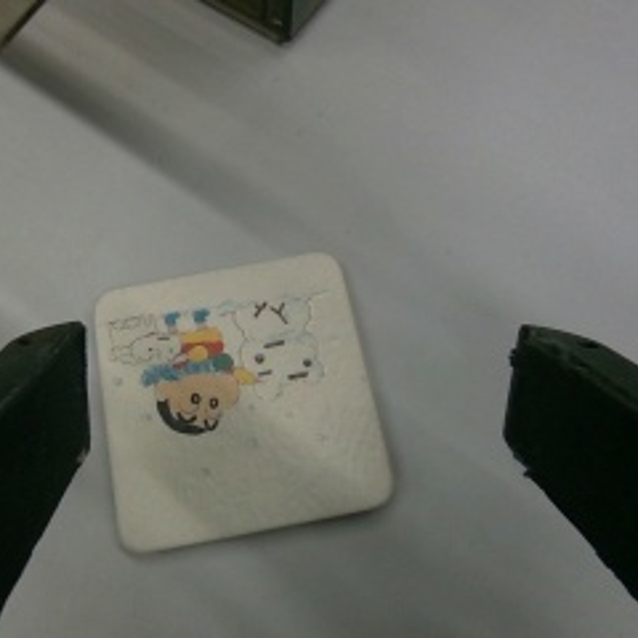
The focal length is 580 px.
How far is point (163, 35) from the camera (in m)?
0.16
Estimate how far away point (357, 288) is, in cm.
13.6
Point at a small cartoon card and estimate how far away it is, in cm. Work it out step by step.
Pixel: (245, 439)
Edges: (108, 426), (366, 376)
Span in pixels = √((366 - 108)² + (426 - 376)²) = 263 px
Actual span ≈ 5.8 cm
Distance from the camera = focal length × actual span / span in pixels = 580 × 5.8 / 263 = 12.8 cm
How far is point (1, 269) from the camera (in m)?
0.14
